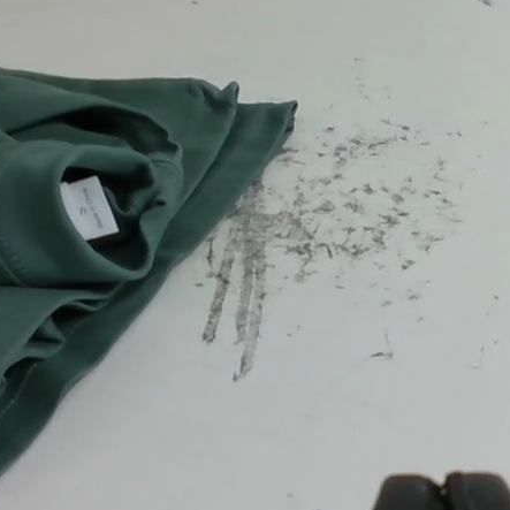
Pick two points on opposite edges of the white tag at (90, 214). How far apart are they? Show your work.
Real span: about 2.2 cm
Opposite edges: (77, 178), (99, 240)
Span in the image = sqrt((99 - 77)^2 + (240 - 178)^2) = 66 px
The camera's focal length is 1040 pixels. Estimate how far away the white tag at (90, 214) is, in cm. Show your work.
Distance from the camera = focal length * real span / span in the image = 1040 * 2.2 / 66 = 34.7 cm
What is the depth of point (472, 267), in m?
0.394
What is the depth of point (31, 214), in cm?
32.5
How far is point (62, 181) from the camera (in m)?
0.346
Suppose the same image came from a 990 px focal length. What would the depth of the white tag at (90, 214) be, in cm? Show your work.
Distance from the camera = focal length * real span / span in the image = 990 * 2.2 / 66 = 33.0 cm
